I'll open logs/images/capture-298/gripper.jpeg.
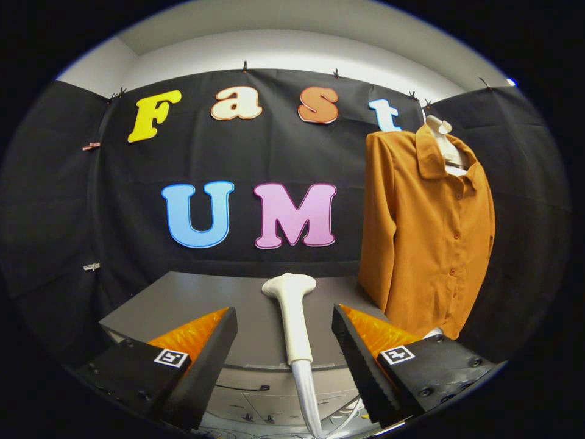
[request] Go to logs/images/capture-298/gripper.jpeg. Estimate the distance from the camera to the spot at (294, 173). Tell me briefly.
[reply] Somewhere near 33.6 inches.
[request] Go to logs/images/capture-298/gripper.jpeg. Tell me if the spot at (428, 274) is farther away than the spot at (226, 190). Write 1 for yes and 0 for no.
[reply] 0
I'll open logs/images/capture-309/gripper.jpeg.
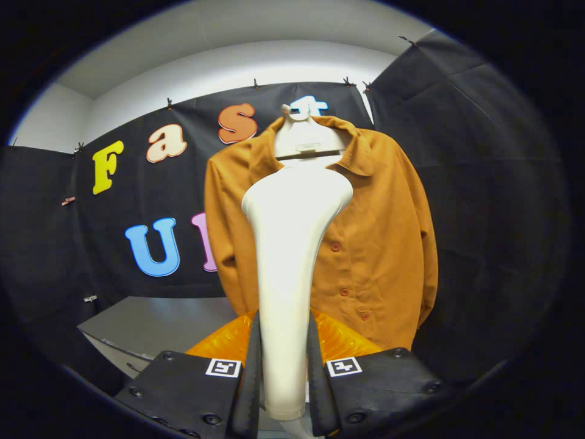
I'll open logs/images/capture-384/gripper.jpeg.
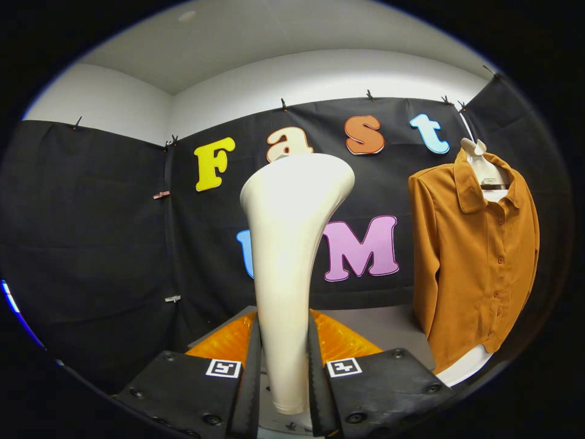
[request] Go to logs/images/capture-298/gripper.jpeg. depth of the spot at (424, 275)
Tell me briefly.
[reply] Somewhere near 13.5 inches.
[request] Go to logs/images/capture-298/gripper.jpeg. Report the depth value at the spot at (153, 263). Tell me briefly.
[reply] About 30.4 inches.
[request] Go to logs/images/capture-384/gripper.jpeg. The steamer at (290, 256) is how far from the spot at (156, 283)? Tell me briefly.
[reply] About 45.9 inches, straight-line.
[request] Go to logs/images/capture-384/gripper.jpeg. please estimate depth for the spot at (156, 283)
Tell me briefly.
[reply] Roughly 35.2 inches from the viewpoint.
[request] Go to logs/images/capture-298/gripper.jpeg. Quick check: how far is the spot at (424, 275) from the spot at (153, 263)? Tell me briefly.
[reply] Roughly 41.3 inches in a straight line.
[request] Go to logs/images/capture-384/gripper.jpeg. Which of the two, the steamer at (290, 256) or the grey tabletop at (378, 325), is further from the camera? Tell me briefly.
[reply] The more distant is the grey tabletop.
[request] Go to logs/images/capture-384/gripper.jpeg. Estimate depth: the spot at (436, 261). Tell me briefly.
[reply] Maybe 12.4 inches.
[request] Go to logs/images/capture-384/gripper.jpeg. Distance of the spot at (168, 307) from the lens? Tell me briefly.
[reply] It's about 36.5 inches away.
